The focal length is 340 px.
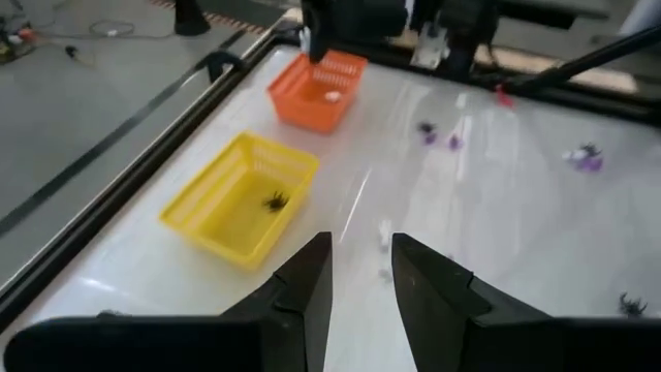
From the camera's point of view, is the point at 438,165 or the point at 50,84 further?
the point at 50,84

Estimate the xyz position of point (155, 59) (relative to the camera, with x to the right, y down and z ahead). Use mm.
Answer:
(-1178, -862, 2201)

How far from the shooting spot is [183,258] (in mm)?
367

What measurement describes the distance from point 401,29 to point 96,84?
2.312m

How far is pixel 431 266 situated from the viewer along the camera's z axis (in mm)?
80

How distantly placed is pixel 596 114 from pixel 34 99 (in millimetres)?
2525

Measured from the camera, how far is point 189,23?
2.397m

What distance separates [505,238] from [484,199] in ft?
0.197

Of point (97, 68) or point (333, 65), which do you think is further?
point (97, 68)

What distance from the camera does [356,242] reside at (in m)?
0.392

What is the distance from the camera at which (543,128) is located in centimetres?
55.5

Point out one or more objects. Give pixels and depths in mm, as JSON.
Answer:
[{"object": "little black spider", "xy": [275, 202], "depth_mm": 417}]

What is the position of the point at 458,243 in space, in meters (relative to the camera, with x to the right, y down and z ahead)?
(0.149, 0.064, 0.398)

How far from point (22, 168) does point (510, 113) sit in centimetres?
199.9

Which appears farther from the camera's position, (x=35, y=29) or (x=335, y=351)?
(x=35, y=29)

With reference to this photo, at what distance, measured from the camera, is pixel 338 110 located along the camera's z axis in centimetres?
48.9

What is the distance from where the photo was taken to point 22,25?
2.351 m

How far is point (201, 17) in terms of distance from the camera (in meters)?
2.443
